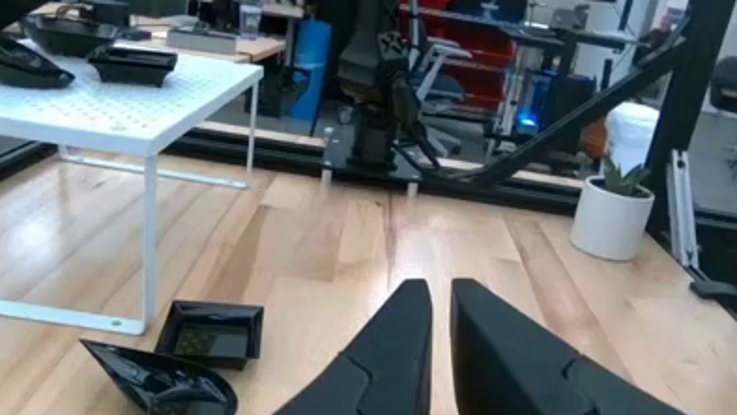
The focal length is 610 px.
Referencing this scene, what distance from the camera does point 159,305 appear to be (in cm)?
44.4

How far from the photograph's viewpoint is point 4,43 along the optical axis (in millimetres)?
432

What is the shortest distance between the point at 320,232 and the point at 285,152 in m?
0.200

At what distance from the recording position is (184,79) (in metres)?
0.518

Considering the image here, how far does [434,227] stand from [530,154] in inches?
7.50

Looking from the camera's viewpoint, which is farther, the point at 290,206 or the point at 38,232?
the point at 290,206

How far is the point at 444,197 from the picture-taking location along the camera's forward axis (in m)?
0.768

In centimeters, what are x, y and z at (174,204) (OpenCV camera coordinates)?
(-19.4, -0.3, 61.6)

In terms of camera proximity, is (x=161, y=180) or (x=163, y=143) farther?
(x=161, y=180)

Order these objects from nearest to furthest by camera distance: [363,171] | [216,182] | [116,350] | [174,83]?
[116,350]
[174,83]
[216,182]
[363,171]

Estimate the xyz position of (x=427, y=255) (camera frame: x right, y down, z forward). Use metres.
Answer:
(0.058, 0.047, 0.594)

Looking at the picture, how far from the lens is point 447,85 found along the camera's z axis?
11.335 ft

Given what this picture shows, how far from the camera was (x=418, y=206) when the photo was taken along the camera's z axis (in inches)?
28.48

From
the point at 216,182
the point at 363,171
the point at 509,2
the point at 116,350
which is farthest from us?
the point at 509,2

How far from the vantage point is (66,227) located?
534mm

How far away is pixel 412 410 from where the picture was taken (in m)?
0.063

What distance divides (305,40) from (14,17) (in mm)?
2853

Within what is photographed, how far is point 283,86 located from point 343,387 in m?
3.239

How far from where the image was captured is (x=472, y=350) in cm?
8.7

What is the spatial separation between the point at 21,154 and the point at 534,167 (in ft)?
2.027

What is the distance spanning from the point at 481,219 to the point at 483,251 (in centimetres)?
9.6

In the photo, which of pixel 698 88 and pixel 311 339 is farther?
pixel 698 88

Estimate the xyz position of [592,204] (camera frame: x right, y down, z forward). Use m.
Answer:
(0.247, -0.003, 0.659)
